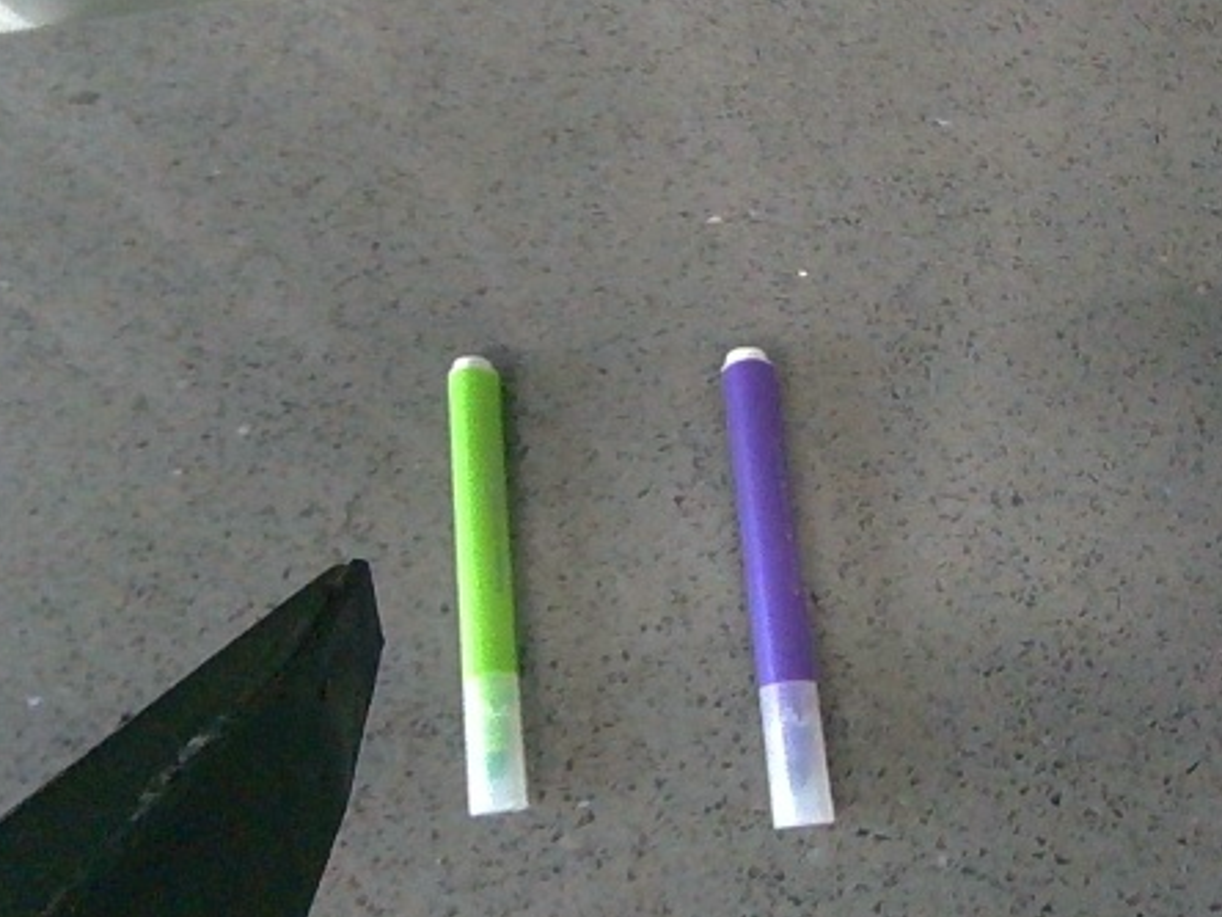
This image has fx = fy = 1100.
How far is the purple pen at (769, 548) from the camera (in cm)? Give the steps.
True span ≈ 13.1 cm
Edge pixels: (744, 348), (804, 823)
Apparent span = √((804 − 744)² + (823 − 348)²) = 479 px
Distance = focal length × true span ÷ apparent span = 1100 × 13.1 ÷ 479 = 30.1 cm
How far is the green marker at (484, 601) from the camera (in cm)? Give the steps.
True span ≈ 13.1 cm
Edge pixels: (469, 356), (498, 810)
Apparent span = √((498 − 469)² + (810 − 356)²) = 455 px
Distance = focal length × true span ÷ apparent span = 1100 × 13.1 ÷ 455 = 31.7 cm
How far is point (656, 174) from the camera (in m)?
0.373
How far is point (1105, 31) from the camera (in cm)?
37.0
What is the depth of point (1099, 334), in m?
0.325
